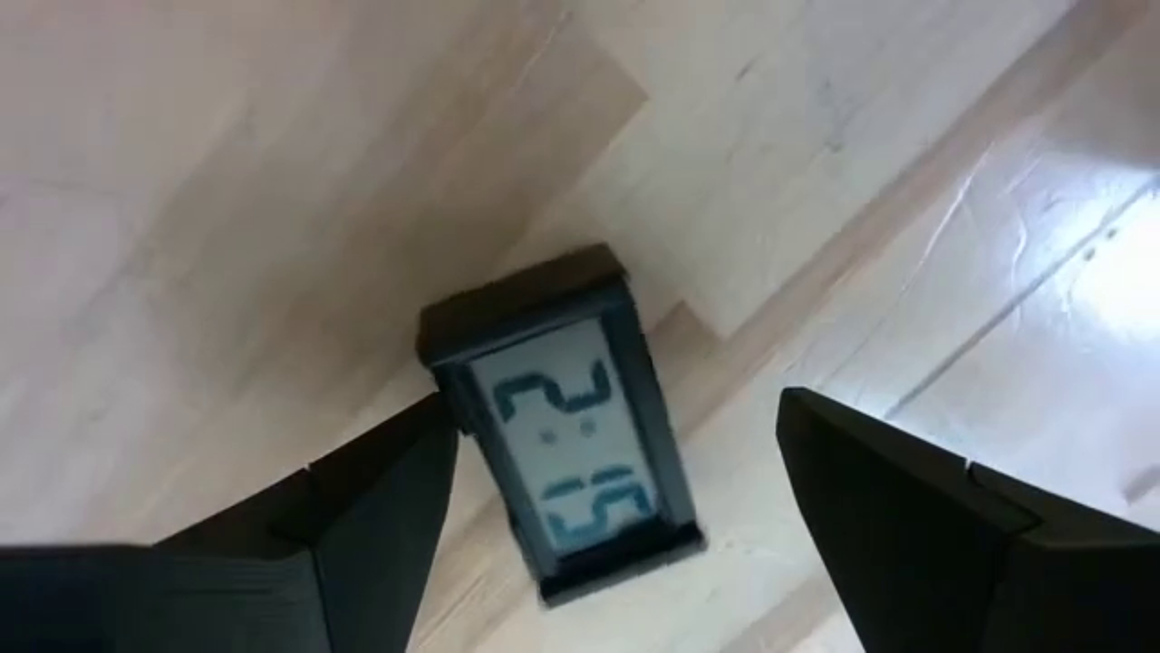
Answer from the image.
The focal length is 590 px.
What's the distance from my viewpoint to the small black digital clock (mm)?
100 mm
How wide must the gripper open to fit around the small black digital clock (mm)?
32 mm
